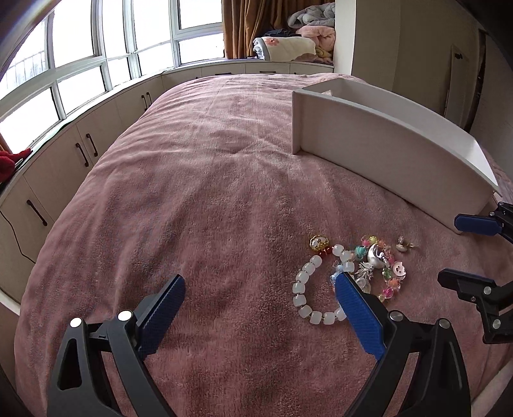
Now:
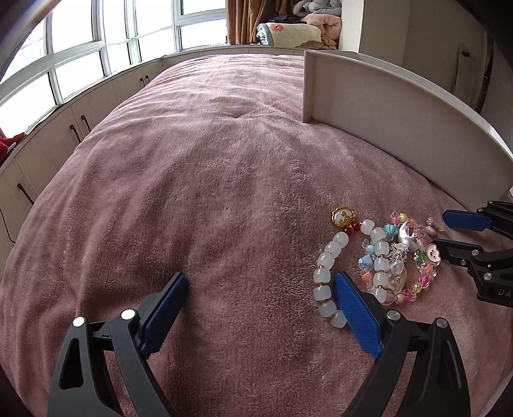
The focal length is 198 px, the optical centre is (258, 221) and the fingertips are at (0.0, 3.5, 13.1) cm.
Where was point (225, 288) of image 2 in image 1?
[230, 297]
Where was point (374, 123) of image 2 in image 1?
[355, 154]
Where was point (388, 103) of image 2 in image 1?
[367, 136]
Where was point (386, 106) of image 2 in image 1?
[365, 139]
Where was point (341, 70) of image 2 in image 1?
[326, 108]
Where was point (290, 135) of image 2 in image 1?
[280, 171]
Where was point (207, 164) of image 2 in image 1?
[212, 202]
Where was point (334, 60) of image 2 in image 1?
[319, 100]
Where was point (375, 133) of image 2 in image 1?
[357, 163]
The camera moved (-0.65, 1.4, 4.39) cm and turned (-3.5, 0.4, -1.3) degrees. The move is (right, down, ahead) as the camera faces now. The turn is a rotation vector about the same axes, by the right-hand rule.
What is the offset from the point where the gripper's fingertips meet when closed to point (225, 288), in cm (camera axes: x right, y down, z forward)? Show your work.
Same point in image 1: (230, 297)
Lens distortion: small
Corrected for the turn = (230, 297) rotated by (3.5, -0.4, 1.3) degrees = (228, 283)
Shift in y = 283 - 288 = -5 px, too small to triangulate
Estimated depth ≈ 10.3 cm
Right of the camera ≈ -1.8 cm
Down from the camera ≈ 3.7 cm
Offset = (right, down, depth) - fingertips = (-1.8, 3.7, 10.3) - (0.0, 3.5, 13.1) = (-1.8, 0.2, -2.8) cm
If I closed now, would that point be between the fingertips? maybe
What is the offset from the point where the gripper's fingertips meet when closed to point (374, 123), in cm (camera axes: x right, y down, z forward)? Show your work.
Same point in image 1: (355, 154)
Lens distortion: too large to triangulate
Estimated depth ≈ 17.6 cm
Right of the camera ≈ 13.3 cm
Down from the camera ≈ -11.1 cm
Offset = (right, down, depth) - fingertips = (13.3, -11.1, 17.6) - (0.0, 3.5, 13.1) = (13.3, -14.6, 4.5) cm
If I closed now, would that point be between the fingertips? no
